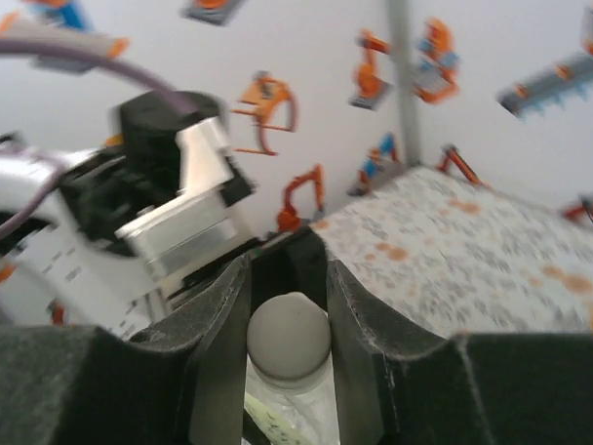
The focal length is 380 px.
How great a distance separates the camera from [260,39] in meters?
0.77

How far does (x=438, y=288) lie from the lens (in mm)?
664

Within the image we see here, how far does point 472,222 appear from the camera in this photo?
782 millimetres

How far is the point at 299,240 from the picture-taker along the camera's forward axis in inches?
8.45

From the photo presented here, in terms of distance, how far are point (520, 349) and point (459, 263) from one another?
0.72 meters

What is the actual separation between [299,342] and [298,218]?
0.87 metres

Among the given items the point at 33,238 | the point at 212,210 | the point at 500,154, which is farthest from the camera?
the point at 500,154

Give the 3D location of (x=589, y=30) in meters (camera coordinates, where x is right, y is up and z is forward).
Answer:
(0.447, 0.293, 0.578)

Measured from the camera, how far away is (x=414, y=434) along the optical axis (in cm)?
5.7

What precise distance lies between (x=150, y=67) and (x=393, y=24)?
550 millimetres

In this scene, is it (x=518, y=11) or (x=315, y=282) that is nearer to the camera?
(x=315, y=282)

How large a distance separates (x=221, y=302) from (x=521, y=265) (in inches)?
27.31

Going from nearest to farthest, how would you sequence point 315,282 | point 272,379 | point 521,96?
1. point 272,379
2. point 315,282
3. point 521,96

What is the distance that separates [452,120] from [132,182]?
829mm

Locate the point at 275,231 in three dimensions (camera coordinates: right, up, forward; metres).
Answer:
(-0.053, -0.023, 0.973)

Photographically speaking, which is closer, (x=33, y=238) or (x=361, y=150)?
(x=33, y=238)

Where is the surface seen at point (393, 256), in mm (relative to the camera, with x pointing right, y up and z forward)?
(192, -66, 762)

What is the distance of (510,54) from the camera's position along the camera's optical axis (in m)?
0.70

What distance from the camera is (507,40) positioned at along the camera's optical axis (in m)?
0.69

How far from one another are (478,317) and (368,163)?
533 millimetres

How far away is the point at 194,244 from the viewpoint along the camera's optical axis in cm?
16.3

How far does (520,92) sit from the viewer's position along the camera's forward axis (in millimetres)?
719
